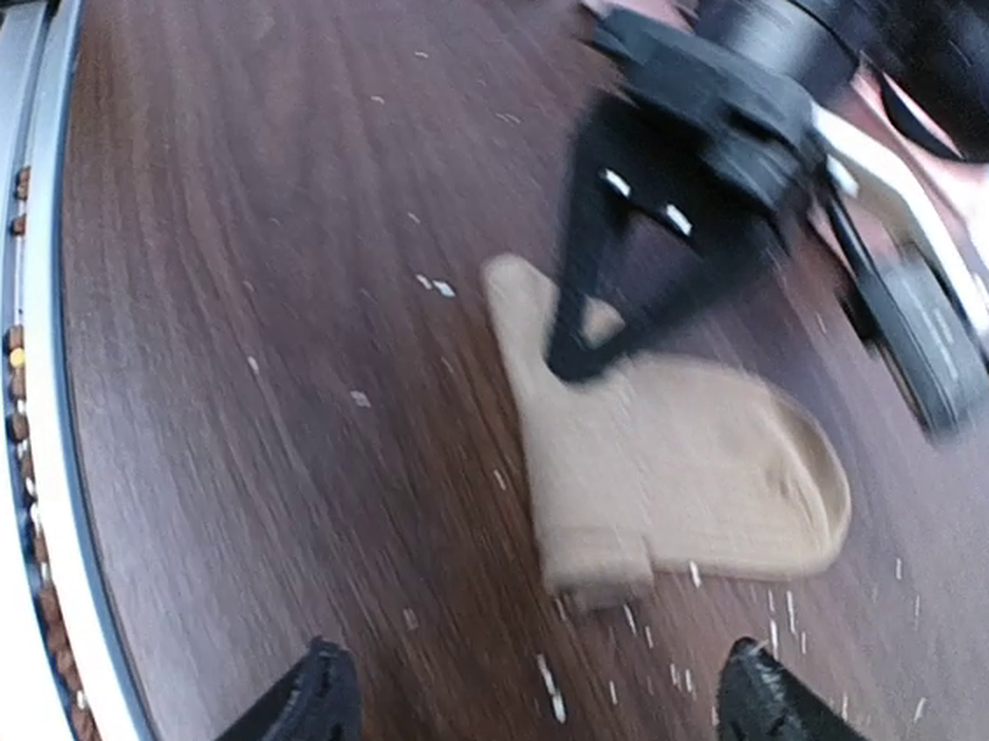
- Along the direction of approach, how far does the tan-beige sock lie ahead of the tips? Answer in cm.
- Looks like 10.5 centimetres.
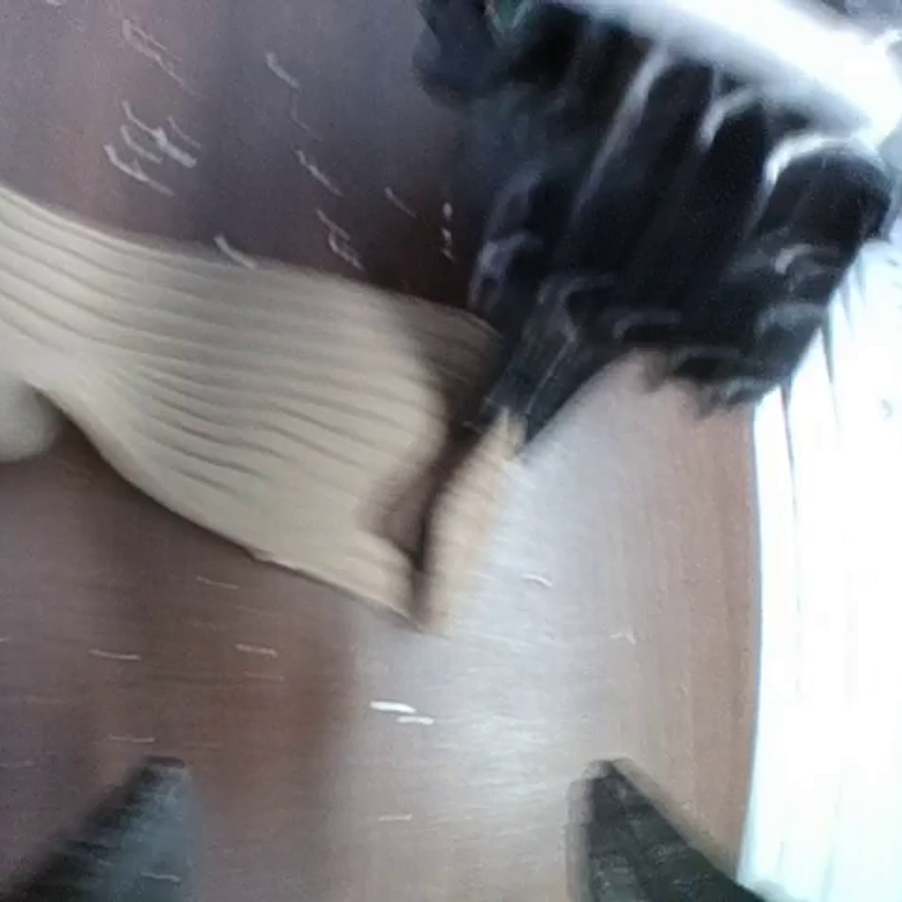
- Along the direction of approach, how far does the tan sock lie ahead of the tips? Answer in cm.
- Looks like 8.8 centimetres.
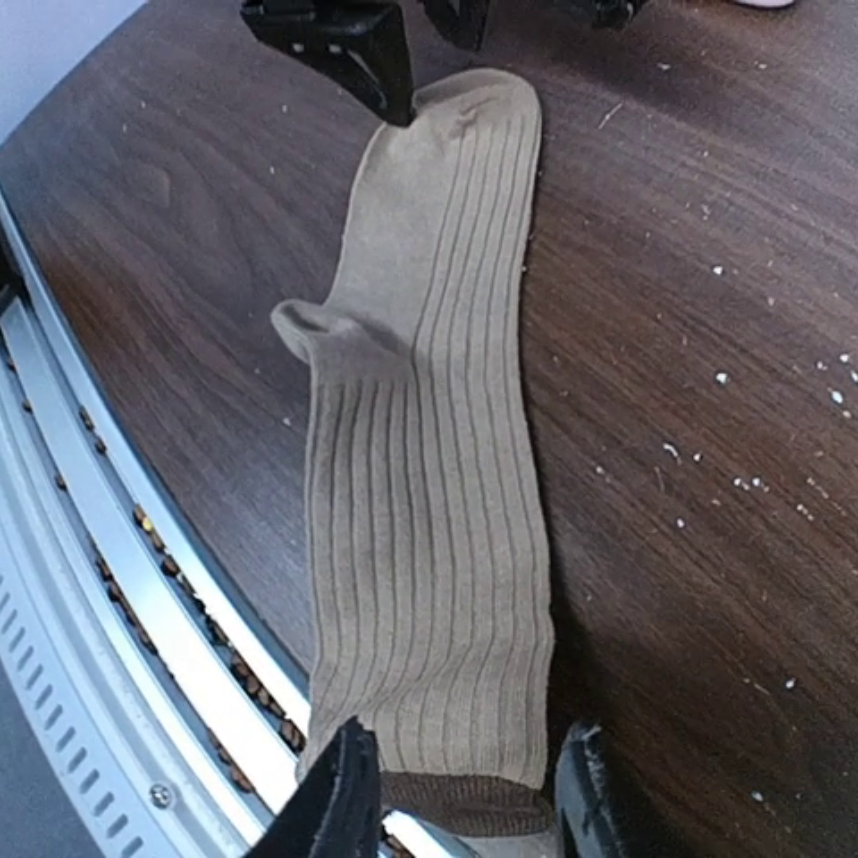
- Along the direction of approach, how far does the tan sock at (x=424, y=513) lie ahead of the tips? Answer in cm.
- Looks like 10.4 centimetres.
